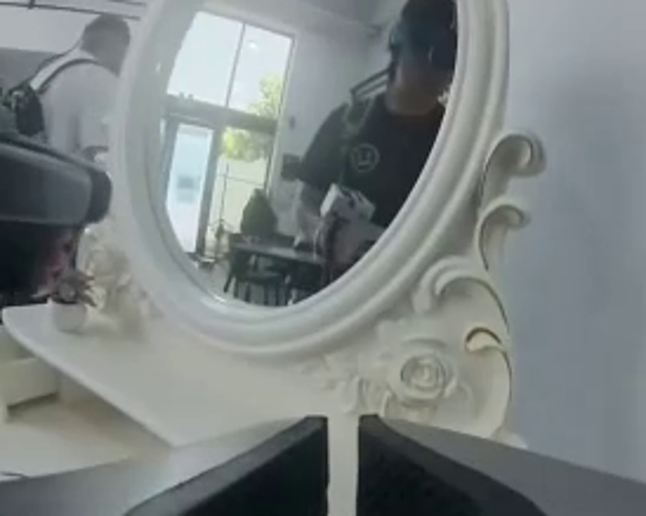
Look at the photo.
(1) What's the camera depth reading for point (x=203, y=326)? Report lengths in inches.
Solution: 16.6 inches
(2) In this picture, how far from the camera is point (x=489, y=375)? Report lengths in inches.
Solution: 11.5 inches
(3) If you measured straight from point (x=248, y=349) to point (x=203, y=326) with a ruler, what would you get? Report lengths in inches.
Solution: 2.7 inches
(4) Point (x=114, y=319) from point (x=628, y=232), distance? Report lengths in inches.
Solution: 28.9 inches
